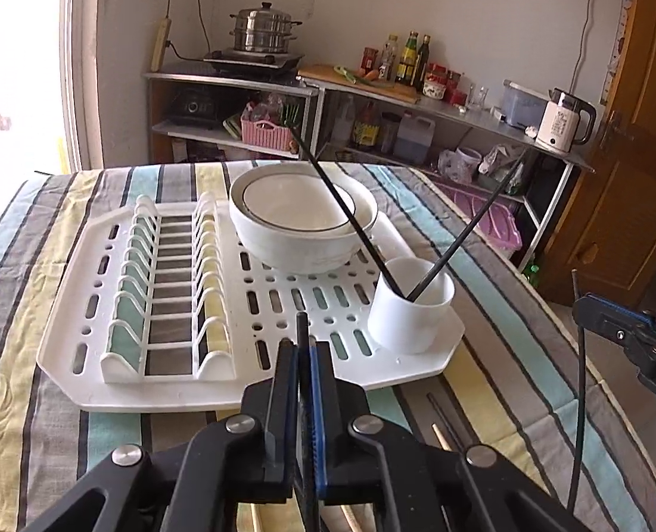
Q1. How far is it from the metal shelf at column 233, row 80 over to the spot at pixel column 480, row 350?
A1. 48.9 in.

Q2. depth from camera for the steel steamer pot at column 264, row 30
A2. 48.2 in.

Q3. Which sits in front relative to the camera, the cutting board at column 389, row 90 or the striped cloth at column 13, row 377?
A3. The striped cloth.

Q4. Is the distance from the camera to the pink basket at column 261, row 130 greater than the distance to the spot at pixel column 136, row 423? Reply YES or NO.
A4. YES.

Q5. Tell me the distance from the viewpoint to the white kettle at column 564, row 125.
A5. 42.5 in.

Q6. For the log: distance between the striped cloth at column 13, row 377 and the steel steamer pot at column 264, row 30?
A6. 56.9 in.

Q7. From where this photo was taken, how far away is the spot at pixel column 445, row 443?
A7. 10.4 in.

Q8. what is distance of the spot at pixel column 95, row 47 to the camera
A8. 36.0 in.

